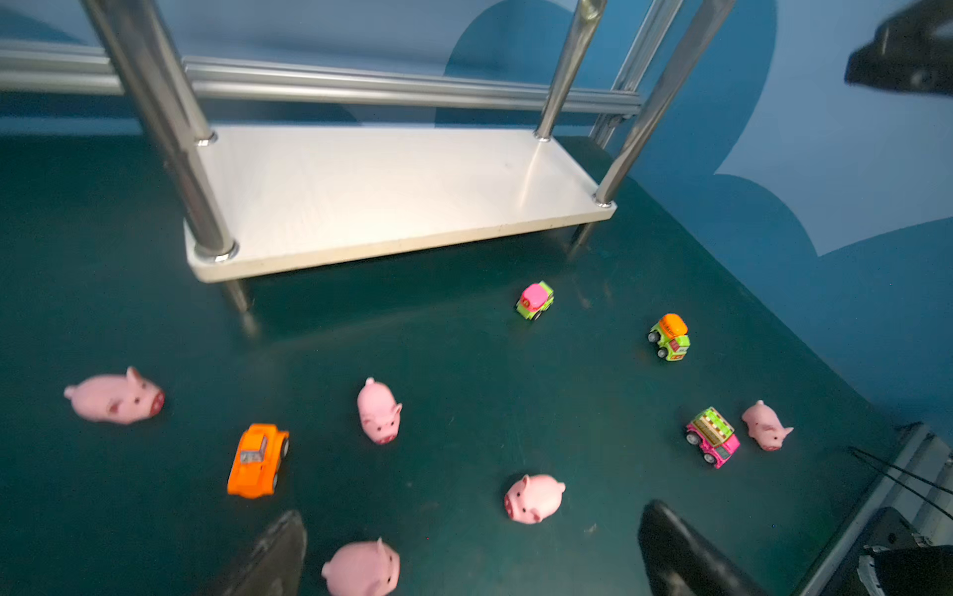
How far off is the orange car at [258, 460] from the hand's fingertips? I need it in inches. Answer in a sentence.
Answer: The distance from the fingertips to the orange car at [258, 460] is 7.9 in.
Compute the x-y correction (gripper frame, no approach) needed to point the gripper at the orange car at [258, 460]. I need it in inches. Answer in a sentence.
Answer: To line the gripper up with the orange car at [258, 460] in its own frame, it should move 5.6 in to the left and 3.5 in down.
